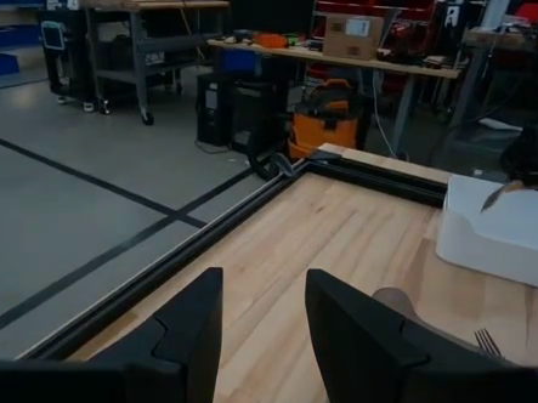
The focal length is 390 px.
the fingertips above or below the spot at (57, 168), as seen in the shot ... below
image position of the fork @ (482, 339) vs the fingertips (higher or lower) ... lower
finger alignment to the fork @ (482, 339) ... 263 millimeters right; 213 millimeters down
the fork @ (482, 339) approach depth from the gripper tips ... 266 millimeters
